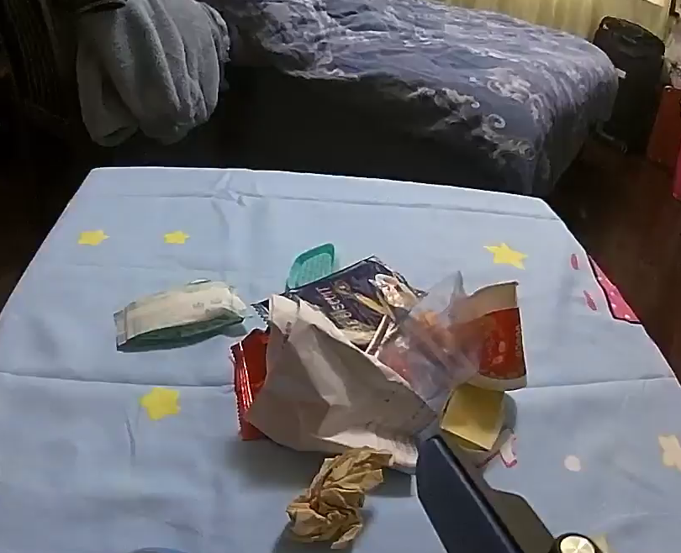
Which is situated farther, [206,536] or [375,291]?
[375,291]

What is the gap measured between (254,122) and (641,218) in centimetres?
178.2

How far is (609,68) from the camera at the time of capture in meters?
1.69

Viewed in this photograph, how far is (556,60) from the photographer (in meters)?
1.20

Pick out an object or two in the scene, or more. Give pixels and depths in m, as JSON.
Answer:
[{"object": "crumpled brown paper ball", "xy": [334, 497], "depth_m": 0.240}, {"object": "light blue star-print cloth", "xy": [60, 388], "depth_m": 0.292}, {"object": "tissue pack", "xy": [178, 313], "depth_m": 0.350}, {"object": "navy duvet", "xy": [422, 52], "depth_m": 0.987}, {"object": "white paper bag", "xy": [321, 380], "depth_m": 0.274}, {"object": "red paper cup", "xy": [502, 342], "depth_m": 0.315}]

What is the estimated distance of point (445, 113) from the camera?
0.84 m

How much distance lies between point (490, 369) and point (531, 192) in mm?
628

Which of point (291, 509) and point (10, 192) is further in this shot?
point (10, 192)

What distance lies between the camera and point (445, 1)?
3172mm

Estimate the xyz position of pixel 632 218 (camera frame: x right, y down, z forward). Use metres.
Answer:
(1.290, -0.250, 1.972)

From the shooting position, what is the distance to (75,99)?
789mm

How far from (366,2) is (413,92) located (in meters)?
0.57

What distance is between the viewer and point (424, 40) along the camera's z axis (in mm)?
1079

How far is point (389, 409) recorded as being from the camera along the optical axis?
0.30 m

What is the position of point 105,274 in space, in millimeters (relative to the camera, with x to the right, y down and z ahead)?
(-193, -2, 395)

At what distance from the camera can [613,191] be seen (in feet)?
7.09

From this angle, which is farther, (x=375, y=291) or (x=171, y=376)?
(x=375, y=291)

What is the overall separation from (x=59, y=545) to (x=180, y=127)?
0.80 metres
